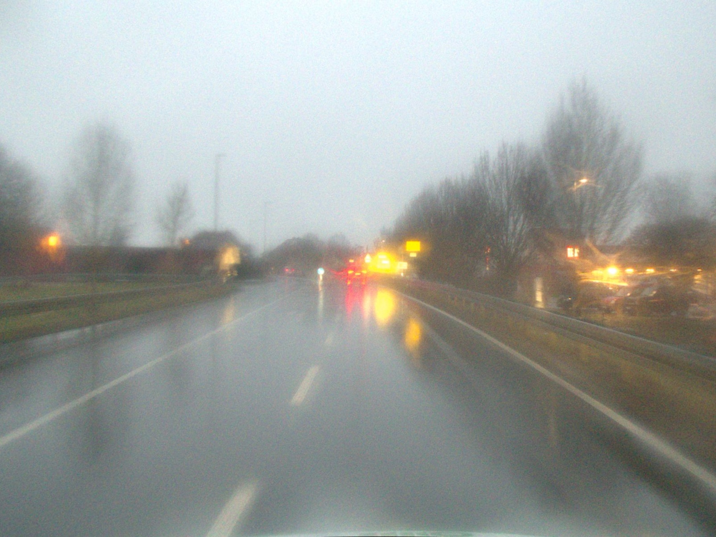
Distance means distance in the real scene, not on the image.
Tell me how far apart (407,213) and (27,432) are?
42.3 meters

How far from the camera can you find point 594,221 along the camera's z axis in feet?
69.6

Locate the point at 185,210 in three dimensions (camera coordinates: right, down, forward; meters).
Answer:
(-10.95, -3.51, 46.23)

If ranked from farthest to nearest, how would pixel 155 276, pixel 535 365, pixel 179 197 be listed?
pixel 155 276
pixel 179 197
pixel 535 365

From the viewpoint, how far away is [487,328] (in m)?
17.3

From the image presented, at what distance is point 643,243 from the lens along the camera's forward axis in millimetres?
35900

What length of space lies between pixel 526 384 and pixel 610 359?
7.70ft

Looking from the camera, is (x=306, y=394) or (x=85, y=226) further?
(x=85, y=226)

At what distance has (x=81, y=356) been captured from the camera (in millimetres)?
30533

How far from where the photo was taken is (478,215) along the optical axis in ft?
110

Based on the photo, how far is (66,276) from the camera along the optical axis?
56.8 metres

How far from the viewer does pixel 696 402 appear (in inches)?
299

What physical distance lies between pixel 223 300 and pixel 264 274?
7304 millimetres

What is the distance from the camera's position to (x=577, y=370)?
10612 mm

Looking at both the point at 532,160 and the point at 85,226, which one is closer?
the point at 532,160

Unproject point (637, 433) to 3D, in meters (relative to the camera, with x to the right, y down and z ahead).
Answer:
(2.69, 1.52, 6.91)

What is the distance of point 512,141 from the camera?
33.6m

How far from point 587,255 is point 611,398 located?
1421 cm

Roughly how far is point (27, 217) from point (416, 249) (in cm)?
2685

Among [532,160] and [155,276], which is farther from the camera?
[155,276]

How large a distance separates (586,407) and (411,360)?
40.2m

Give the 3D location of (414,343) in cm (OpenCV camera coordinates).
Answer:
(379, 475, 4830)

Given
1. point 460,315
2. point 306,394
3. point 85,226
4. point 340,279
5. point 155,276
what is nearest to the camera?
point 306,394
